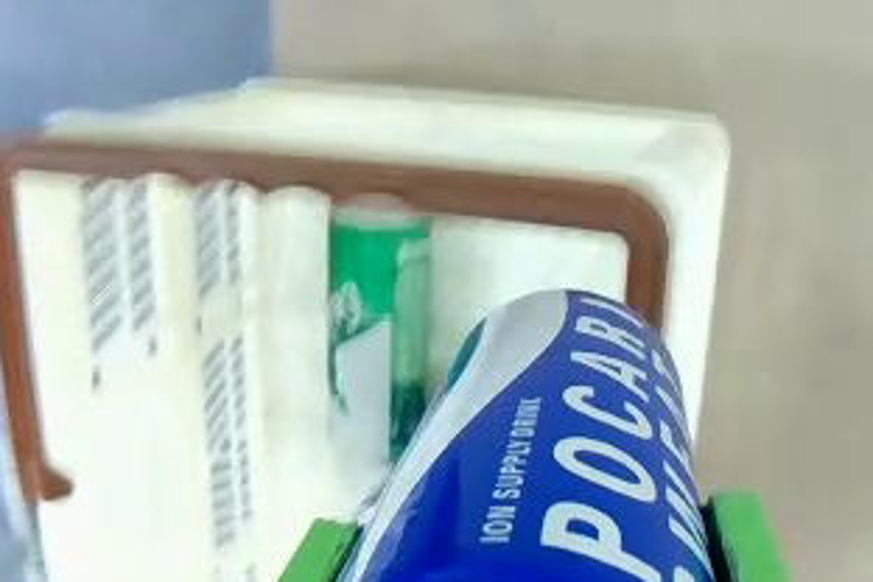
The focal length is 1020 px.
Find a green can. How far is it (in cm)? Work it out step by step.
Position in the image: (379, 281)
Edge pixels: (328, 342), (426, 342)
Apparent size = 426 - 328 = 98 px
Real size ≈ 4.9 cm
Distance from the camera = focal length * real size / apparent size = 1020 * 4.9 / 98 = 51.0 cm
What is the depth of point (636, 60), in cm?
46.9
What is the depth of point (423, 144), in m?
0.340
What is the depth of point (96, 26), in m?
1.531
